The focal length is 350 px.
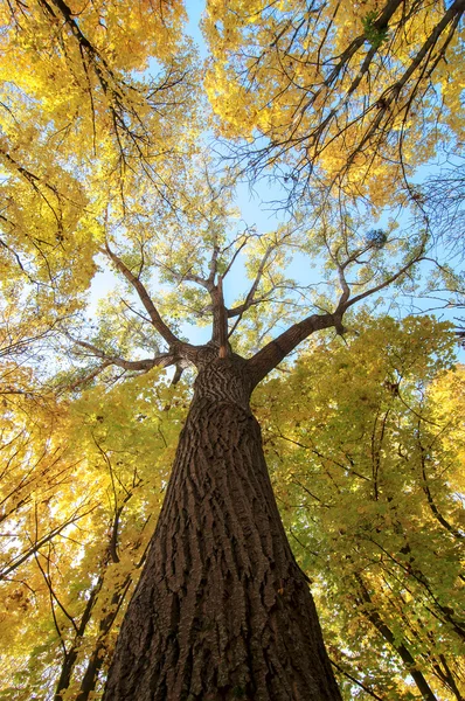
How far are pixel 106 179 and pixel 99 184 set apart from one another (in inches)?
28.2

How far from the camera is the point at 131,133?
3555 millimetres

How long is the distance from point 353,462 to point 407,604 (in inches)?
63.0

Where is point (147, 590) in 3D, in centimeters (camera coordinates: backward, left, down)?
(-175, 43, 121)

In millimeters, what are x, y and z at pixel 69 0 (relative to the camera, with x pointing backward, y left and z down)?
(-3334, 1573, -3376)

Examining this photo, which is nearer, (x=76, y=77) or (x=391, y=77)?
(x=76, y=77)

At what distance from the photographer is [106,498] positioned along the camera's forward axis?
4070 millimetres

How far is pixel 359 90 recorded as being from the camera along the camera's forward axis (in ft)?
14.8

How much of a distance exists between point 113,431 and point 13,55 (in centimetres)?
397

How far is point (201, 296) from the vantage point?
10.6 meters

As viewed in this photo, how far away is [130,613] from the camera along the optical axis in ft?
5.51

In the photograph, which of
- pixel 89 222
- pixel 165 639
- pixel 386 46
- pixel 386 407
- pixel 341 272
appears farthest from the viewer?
pixel 341 272

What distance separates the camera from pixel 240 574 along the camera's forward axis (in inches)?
67.4

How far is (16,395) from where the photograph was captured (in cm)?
440

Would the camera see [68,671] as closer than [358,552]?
Yes

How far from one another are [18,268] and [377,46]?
417 centimetres

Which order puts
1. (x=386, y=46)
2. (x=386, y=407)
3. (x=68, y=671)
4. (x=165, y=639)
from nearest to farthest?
(x=165, y=639) < (x=68, y=671) < (x=386, y=46) < (x=386, y=407)

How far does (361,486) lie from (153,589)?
3.04 metres

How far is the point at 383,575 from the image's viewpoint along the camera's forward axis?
4.18m

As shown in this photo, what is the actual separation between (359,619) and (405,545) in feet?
5.10

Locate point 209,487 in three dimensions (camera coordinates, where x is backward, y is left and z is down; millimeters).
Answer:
(-2328, 154, 925)

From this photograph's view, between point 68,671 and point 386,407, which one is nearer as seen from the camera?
point 68,671

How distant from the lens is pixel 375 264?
29.0 feet
